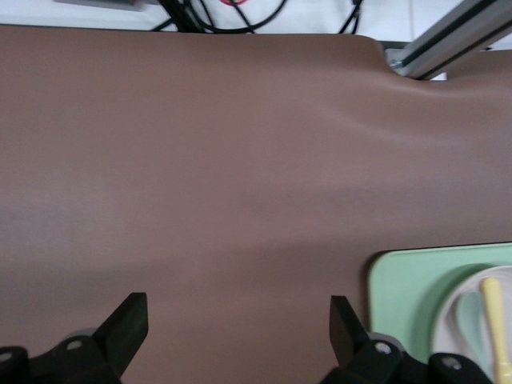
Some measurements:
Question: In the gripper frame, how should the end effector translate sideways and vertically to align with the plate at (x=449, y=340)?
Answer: It's 0.238 m to the right and 0.129 m down.

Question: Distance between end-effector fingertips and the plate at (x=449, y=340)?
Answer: 0.333 m in a straight line.

